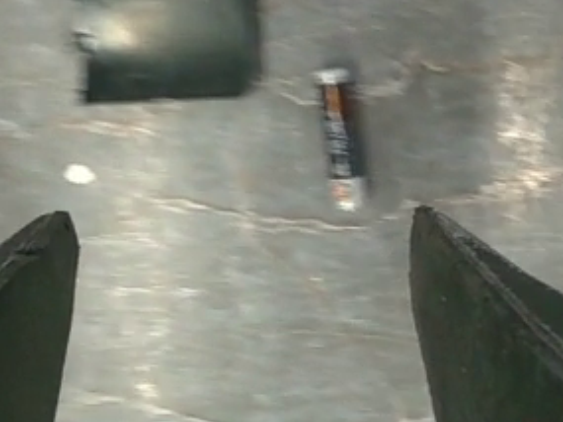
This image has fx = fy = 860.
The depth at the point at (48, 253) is 127 mm.
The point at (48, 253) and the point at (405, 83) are 151 mm apart.
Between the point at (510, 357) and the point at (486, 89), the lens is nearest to the point at (510, 357).
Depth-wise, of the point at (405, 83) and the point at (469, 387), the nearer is the point at (469, 387).
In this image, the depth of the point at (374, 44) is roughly 251 mm.
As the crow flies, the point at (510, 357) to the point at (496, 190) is 164 mm.
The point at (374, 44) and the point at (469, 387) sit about 155 mm from each other.
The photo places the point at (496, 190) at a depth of 255 mm.
